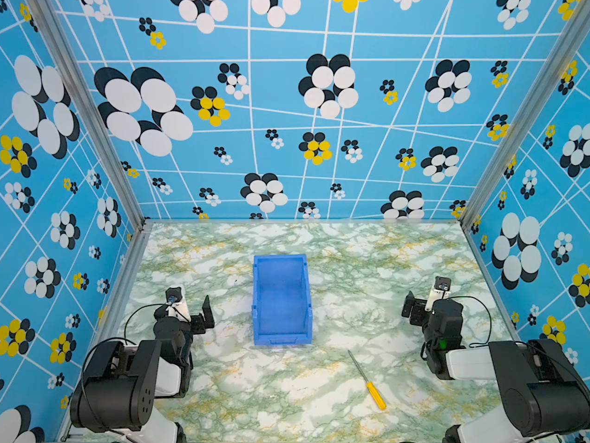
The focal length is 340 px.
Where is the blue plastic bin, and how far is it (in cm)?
(281, 297), 102.7 cm
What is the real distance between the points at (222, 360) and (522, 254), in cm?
90.4
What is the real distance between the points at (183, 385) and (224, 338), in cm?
24.8
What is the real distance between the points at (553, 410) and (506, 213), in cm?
75.7
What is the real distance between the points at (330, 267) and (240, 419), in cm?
52.0
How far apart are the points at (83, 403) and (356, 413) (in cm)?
60.9
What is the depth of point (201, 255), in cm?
113.2
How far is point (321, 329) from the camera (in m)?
0.96
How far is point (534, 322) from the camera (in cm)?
93.2
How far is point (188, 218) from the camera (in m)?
1.25
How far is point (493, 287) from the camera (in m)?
1.10
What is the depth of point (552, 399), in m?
0.45
